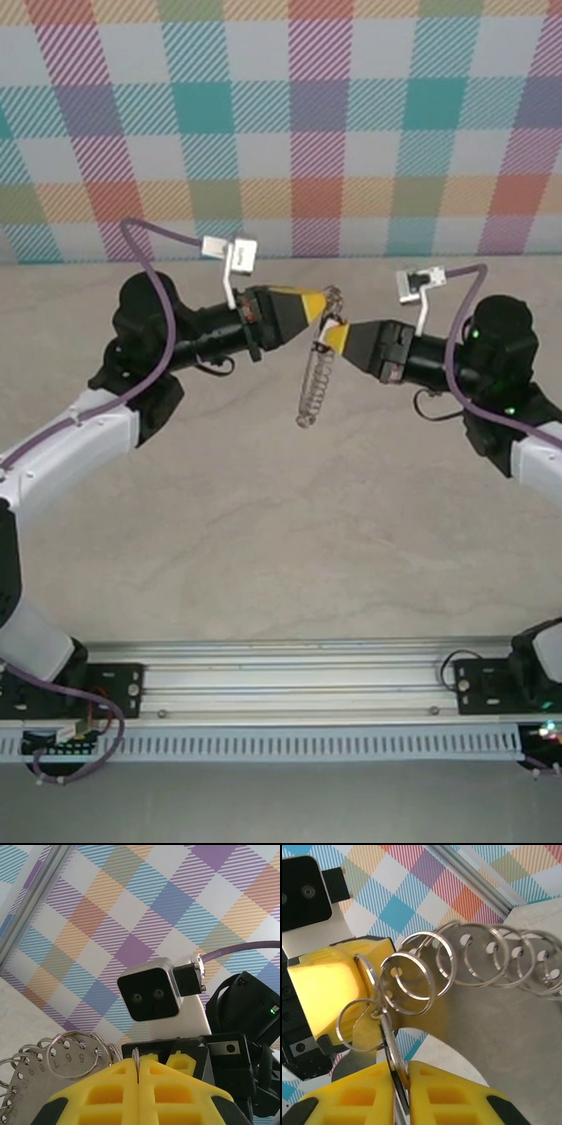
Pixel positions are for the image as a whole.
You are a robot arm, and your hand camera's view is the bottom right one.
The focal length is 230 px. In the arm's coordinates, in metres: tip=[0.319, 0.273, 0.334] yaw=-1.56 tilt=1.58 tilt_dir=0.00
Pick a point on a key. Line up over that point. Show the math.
Key: at (395, 1069)
Spot straight below the gripper: (401, 1072)
Gap right in the picture ≈ 0.009 m (as if seen from straight overhead; perspective puts the point's pixel left of the landing spot)
Gap up in the picture ≈ -0.012 m
Picture right, in the arm's axes = (cos(yaw), sin(yaw)) = (cos(-1.56), sin(-1.56)) = (0.011, -1.000)
Picture up, in the arm's axes = (-sin(yaw), cos(yaw)) = (1.000, 0.011)
Move = gap right × picture right + gap up × picture up = 0.009 × (0.011, -1.000) + (-0.012) × (1.000, 0.011) = (-0.012, -0.009) m
Goal = tip + move = (0.319, 0.273) + (-0.012, -0.009) = (0.307, 0.264) m
Length of the move = √((-0.012)² + (-0.009)²) = 0.015 m
Lined up to begin with (within 0.02 m)? 0.015 < 0.02, so yes
